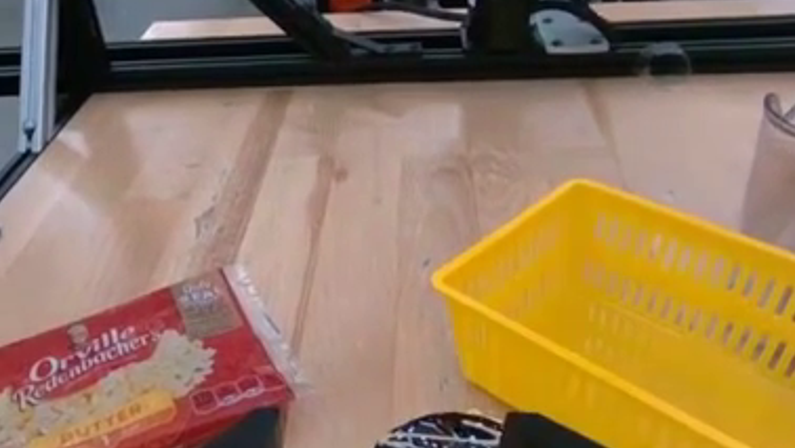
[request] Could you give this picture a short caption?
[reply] Popcorn packet and basket on a wooden table
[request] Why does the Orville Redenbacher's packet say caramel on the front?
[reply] It actually says butter.
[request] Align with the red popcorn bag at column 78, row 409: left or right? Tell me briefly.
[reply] Pretty sure it's left.
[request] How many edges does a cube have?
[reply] Twelve edges
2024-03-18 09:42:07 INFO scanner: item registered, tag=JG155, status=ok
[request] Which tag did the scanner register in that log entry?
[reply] The scanner registered tag JG155.
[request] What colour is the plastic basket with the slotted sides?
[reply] The basket is bright yellow.
